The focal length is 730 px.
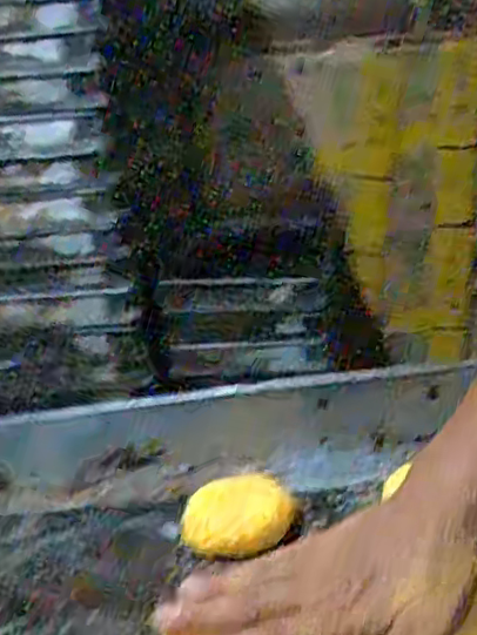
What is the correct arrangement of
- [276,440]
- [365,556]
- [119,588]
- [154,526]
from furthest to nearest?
[276,440]
[154,526]
[119,588]
[365,556]

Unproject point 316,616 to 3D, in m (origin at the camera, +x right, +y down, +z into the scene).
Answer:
(0.037, 0.145, 0.341)

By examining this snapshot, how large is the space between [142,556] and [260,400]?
137 mm

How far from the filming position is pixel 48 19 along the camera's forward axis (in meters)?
1.513

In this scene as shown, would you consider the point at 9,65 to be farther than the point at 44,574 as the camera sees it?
Yes

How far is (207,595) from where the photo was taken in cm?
38.6

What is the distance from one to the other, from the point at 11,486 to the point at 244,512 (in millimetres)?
196

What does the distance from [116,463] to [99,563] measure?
104 millimetres

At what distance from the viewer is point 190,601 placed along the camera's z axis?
382mm

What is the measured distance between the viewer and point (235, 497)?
47.0 centimetres

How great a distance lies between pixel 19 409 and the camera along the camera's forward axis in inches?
21.76

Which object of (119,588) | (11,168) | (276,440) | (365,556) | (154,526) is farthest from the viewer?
(11,168)

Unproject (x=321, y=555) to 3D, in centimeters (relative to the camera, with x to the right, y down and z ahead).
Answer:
(4.3, 12.5, 37.2)

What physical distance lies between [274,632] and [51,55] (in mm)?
1312

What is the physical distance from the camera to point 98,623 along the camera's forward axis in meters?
0.404

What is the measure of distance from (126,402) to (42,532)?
104 millimetres

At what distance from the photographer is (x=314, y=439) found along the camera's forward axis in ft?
1.732

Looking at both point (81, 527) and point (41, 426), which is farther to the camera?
point (41, 426)

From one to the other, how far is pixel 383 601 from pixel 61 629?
18.6 cm

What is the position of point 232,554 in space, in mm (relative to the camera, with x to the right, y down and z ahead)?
(-4, 145, 439)

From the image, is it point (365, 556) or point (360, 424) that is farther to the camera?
point (360, 424)

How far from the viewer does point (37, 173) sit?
1585 mm

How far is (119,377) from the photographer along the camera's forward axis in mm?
536
